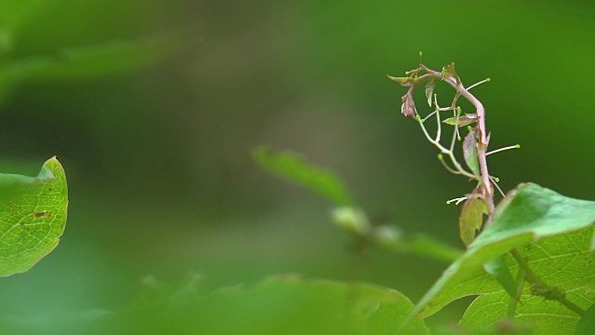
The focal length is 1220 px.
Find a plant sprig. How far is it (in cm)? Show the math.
Pixel: (457, 121)
Edge pixels: (420, 52), (491, 220)
Apparent span = √((491 - 420)² + (220 - 52)²) = 182 px
Real span ≈ 6.3 cm
Depth = focal length × real span / apparent span = 1220 × 6.3 / 182 = 42.2 cm
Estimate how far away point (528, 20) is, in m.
0.478
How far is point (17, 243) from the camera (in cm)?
43.8
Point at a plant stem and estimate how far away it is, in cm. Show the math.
Pixel: (481, 132)
Edge pixels: (453, 78), (488, 225)
Apparent span = √((488 - 453)² + (225 - 78)²) = 151 px
Real span ≈ 5.1 cm
Depth = focal length × real span / apparent span = 1220 × 5.1 / 151 = 41.2 cm
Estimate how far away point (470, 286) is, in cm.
41.2
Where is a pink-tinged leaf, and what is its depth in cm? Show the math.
Pixel: (471, 219)
Edge pixels: (465, 245), (477, 196)
Apparent span = √((477 - 465)² + (245 - 196)²) = 50 px
Real span ≈ 1.6 cm
Depth = focal length × real span / apparent span = 1220 × 1.6 / 50 = 39.0 cm
